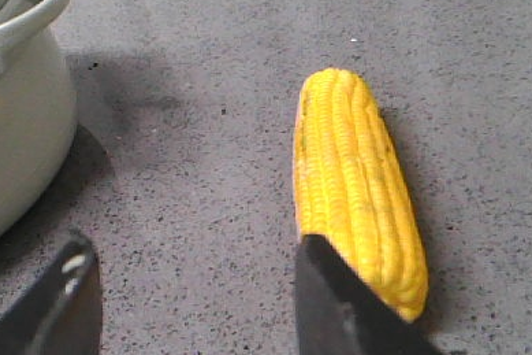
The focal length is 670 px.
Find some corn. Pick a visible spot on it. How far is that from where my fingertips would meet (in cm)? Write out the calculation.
Where the fingertips would meet: pixel (197, 281), depth ≈ 11.7 cm
Corn: pixel (350, 192), depth ≈ 28.2 cm
Ahead = object depth - fingertip depth = 28.2 - 11.7 = 16.5 cm
Right of the fingertips ≈ 6.5 cm
Down from the fingertips ≈ 0.7 cm
Total distance = √(ahead² + right² + down²) = √(16.5² + 6.5² + 0.7²) = 17.7 cm
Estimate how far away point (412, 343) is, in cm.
8.0
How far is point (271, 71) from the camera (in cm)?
46.6
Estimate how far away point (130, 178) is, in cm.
41.0
